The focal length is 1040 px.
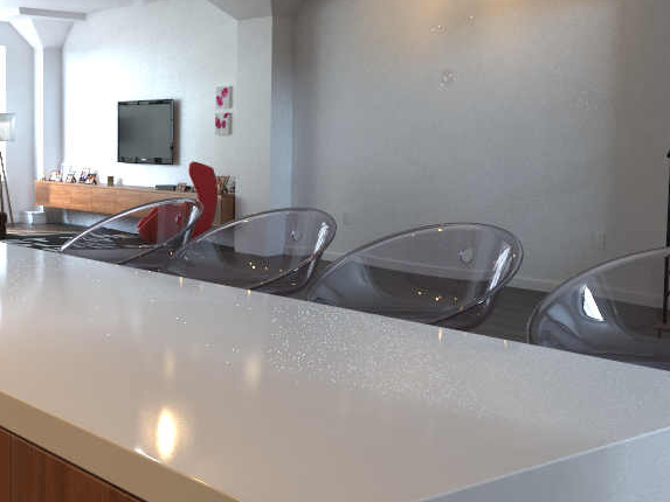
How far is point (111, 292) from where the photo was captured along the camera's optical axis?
2.35 meters

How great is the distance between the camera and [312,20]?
1077cm

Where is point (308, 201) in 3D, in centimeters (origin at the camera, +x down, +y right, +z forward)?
(-53, -29, 1098)

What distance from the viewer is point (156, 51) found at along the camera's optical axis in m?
13.0

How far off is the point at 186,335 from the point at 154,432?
62cm

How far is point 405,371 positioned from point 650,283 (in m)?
0.82

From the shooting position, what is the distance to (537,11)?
28.7 ft

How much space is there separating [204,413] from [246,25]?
1017 centimetres

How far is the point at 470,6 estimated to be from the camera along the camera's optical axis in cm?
925

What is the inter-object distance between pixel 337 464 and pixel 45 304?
1.20 metres

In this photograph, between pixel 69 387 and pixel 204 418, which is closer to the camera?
pixel 204 418

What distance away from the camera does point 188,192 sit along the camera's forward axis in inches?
472

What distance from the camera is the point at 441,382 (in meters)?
1.54

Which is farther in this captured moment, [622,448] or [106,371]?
[106,371]

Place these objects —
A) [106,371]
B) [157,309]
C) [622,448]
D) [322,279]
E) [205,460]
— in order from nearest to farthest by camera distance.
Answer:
[205,460] → [622,448] → [106,371] → [157,309] → [322,279]

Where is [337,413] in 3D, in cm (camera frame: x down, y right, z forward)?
(21, 0, 134)

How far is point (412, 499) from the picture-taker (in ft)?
3.39

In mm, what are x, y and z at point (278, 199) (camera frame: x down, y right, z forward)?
(-556, -602, 11072)

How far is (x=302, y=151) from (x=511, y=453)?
390 inches

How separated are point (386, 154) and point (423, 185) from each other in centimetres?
56

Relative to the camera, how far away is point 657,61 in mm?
8000

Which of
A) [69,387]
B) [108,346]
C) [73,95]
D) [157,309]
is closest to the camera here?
[69,387]

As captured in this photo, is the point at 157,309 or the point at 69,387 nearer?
the point at 69,387
